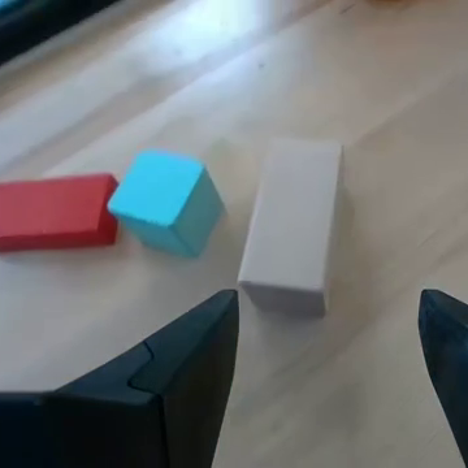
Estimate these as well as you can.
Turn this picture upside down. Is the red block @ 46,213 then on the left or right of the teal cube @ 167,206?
Right

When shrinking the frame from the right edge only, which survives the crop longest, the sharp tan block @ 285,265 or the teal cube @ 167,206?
The teal cube

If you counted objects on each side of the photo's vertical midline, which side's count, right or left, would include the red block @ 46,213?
Left

